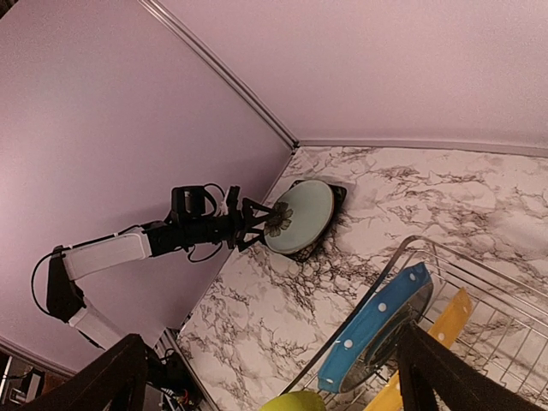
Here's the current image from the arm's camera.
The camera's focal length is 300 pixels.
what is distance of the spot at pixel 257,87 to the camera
82.2 centimeters.
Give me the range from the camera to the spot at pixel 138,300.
78.0 centimeters.
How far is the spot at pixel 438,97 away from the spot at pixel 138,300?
90.7 centimeters.
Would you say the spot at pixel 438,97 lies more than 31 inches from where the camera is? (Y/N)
N.
